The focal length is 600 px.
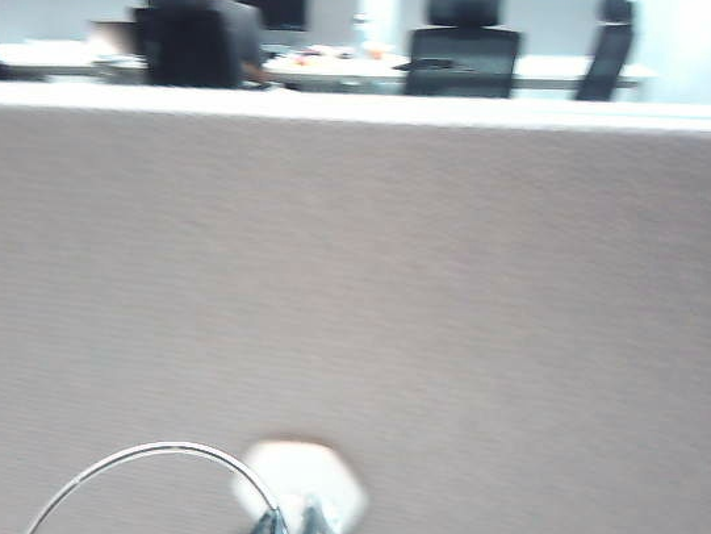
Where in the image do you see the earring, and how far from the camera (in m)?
[121, 496], 0.158 m

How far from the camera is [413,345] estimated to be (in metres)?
0.123

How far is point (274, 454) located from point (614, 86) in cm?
285.5

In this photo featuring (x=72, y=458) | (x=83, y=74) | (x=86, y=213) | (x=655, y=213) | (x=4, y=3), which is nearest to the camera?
(x=655, y=213)

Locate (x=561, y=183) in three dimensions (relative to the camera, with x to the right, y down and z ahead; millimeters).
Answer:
(36, -14, 104)

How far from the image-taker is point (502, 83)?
2247mm

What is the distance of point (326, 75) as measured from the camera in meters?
3.218

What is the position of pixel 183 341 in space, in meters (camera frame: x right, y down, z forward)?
(-0.039, 0.017, 0.133)

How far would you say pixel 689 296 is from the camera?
0.107 m

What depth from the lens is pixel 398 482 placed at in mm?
139

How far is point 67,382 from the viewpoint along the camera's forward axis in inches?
5.67

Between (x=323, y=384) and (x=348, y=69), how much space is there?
3367 mm

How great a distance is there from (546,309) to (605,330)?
0.012 m

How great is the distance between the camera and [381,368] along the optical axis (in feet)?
0.416

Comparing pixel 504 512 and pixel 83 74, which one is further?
pixel 83 74

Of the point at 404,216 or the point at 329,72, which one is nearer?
the point at 404,216

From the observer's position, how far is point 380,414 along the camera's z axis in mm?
132

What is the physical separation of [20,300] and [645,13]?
340.1 cm
